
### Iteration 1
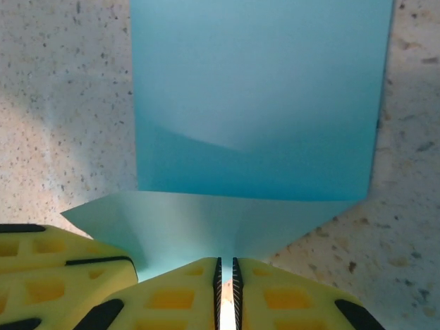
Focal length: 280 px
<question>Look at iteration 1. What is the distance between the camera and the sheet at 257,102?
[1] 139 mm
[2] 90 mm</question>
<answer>[2]</answer>

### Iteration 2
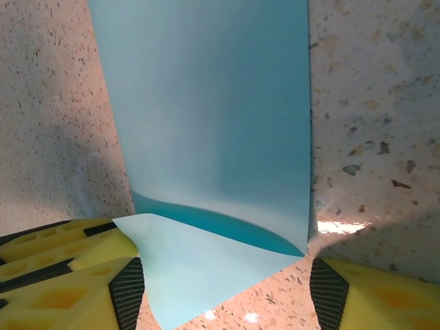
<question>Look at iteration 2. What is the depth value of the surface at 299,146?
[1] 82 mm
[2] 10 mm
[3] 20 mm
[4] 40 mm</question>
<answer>[1]</answer>
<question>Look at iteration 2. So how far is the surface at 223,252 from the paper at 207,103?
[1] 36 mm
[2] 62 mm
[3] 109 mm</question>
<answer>[2]</answer>

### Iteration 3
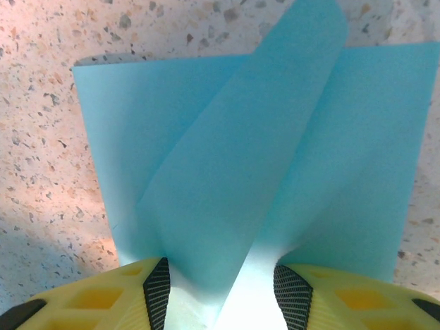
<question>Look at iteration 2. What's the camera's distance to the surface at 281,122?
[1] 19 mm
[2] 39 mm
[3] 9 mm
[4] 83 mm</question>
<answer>[4]</answer>
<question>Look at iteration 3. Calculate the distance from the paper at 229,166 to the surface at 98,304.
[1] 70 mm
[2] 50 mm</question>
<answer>[2]</answer>
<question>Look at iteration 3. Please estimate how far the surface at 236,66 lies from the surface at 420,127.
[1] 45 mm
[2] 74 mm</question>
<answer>[1]</answer>
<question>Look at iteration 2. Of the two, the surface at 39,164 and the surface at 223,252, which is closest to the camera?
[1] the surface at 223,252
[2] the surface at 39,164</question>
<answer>[1]</answer>
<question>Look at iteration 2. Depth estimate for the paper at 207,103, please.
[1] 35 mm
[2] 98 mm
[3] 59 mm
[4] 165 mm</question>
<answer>[2]</answer>
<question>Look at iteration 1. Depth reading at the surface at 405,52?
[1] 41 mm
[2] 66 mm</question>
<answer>[2]</answer>
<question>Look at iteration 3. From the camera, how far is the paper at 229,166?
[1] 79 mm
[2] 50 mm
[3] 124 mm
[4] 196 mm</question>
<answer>[1]</answer>
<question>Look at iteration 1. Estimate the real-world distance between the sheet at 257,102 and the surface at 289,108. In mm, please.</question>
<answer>11 mm</answer>
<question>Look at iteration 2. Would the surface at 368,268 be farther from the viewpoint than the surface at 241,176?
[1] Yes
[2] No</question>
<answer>[2]</answer>
